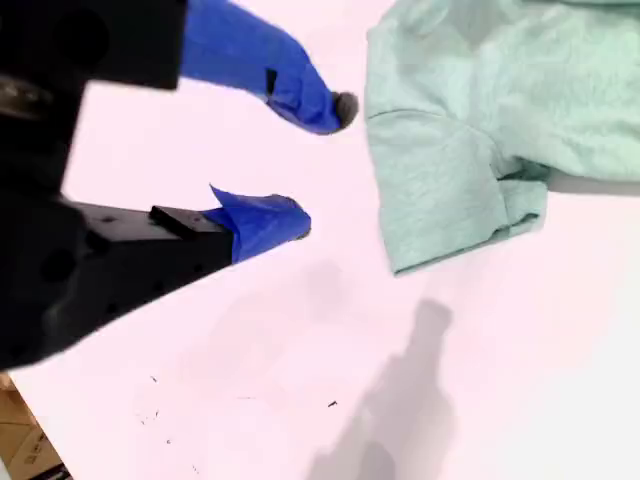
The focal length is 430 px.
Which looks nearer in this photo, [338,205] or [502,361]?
[502,361]

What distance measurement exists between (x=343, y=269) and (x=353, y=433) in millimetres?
71

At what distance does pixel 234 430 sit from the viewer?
0.206 metres

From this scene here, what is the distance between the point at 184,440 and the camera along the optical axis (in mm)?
225

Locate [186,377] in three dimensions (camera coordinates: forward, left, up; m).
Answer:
(0.235, 0.084, -0.087)

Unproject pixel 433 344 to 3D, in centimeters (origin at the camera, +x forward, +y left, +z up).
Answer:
(15.9, -3.4, -4.6)

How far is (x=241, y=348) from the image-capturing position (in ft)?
0.709

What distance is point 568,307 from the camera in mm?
136

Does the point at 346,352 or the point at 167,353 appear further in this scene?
the point at 167,353

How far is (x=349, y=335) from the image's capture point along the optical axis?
0.181 m

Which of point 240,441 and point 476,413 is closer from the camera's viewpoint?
point 476,413

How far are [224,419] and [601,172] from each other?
197 mm

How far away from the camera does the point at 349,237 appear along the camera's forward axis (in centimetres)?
19.3

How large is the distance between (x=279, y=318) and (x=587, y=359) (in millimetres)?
128

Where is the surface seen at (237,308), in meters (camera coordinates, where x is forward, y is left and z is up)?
(0.225, 0.055, -0.044)

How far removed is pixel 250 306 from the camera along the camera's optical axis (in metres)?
0.220

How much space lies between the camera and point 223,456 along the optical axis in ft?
0.677

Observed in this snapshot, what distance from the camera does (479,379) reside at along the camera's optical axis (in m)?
0.147

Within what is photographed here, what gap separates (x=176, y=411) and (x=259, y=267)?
9.6cm

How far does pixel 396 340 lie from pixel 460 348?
2.5cm

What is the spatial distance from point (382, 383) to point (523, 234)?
0.266ft
